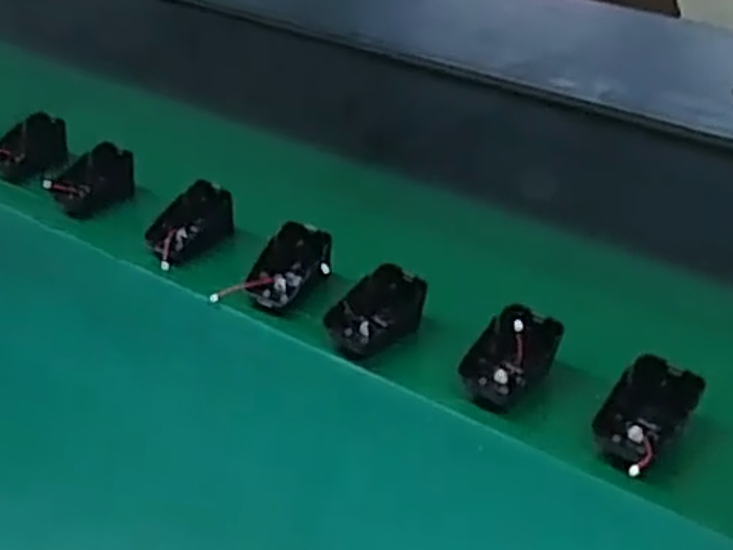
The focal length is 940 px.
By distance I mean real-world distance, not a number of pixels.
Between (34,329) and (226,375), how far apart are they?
150mm

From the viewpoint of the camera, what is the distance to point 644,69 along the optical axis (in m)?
1.023

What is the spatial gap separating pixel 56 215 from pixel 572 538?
468 mm

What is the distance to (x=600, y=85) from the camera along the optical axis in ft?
3.148

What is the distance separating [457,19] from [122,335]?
70.2 centimetres

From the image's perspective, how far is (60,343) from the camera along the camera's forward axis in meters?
0.621

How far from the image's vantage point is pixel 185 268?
0.673 meters

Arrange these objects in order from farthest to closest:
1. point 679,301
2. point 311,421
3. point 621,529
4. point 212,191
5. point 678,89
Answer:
point 678,89 > point 212,191 > point 679,301 > point 311,421 > point 621,529

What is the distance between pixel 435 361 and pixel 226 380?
137mm

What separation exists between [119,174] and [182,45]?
338 millimetres

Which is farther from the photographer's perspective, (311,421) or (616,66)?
(616,66)

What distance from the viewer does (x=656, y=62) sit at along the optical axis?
3.430 ft

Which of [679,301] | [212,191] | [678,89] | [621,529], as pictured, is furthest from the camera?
[678,89]

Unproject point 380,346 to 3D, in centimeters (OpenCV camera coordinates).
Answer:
(0.9, 4.6, 61.0)

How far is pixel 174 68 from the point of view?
1.044 metres

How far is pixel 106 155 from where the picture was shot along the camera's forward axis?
756 mm

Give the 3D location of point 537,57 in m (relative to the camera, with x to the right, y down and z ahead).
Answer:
(0.184, -0.235, 1.019)

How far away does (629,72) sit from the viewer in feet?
3.333

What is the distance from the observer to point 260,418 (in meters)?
0.540

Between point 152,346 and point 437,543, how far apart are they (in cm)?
24.2

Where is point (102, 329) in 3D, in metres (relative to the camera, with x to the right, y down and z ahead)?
(-0.176, 0.036, 0.631)

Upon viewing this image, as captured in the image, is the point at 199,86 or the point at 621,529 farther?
the point at 199,86
